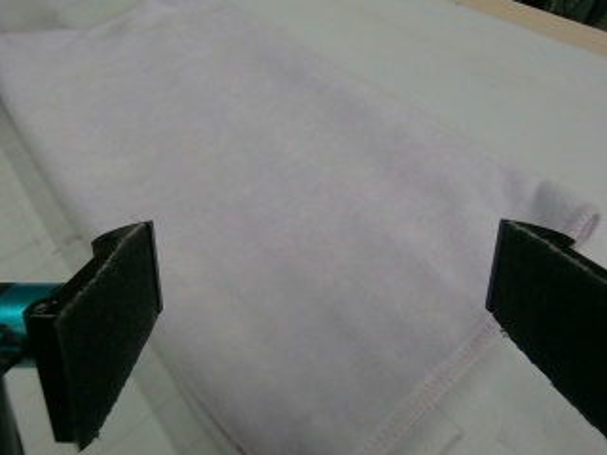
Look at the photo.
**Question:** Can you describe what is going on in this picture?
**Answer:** A pale piece of fabric with stitched edges is spread over a light surface, with one corner curling up on the right. Two dark gripper fingers reach in from the left and right sides, and nothing is held between them.

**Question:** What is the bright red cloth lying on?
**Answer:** The cloth is actually a pale lavender-grey, and it is lying on a light-coloured flat surface.

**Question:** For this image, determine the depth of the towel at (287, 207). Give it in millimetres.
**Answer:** 213mm

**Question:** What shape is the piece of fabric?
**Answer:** Roughly rectangular

